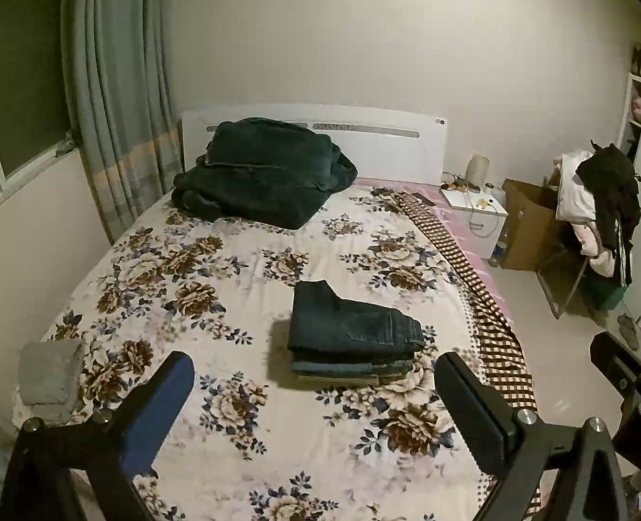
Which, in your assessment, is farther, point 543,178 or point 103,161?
point 543,178

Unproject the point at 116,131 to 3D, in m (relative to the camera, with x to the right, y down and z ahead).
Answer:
(-1.071, -0.692, 1.169)

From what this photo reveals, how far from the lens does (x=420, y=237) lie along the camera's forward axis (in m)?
1.30

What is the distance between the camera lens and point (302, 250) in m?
1.20

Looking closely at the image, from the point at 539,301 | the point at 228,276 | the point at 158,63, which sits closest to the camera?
the point at 228,276

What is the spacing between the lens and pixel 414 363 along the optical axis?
2.565ft

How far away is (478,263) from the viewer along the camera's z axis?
3.801ft

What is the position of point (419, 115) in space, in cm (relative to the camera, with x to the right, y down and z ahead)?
(64.3, -93.7, 166.3)

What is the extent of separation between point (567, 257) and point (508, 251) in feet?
1.78

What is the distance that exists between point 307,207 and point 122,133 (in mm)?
1122

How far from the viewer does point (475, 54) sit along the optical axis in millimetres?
1374

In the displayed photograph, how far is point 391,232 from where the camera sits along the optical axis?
1332mm

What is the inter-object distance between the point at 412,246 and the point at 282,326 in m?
0.69

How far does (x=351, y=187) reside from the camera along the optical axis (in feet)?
5.63

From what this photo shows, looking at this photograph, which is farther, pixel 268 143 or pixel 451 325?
pixel 268 143

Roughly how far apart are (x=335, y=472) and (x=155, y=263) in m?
1.01

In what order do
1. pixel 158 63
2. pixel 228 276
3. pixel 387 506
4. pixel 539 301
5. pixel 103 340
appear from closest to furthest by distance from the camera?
pixel 387 506 < pixel 103 340 < pixel 228 276 < pixel 158 63 < pixel 539 301

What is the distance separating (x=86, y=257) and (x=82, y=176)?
427 mm

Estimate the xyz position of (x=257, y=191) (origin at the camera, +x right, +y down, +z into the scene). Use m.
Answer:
(-0.295, -0.323, 1.335)

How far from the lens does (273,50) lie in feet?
4.89

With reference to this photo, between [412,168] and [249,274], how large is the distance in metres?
1.33

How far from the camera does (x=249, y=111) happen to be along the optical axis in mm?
1716
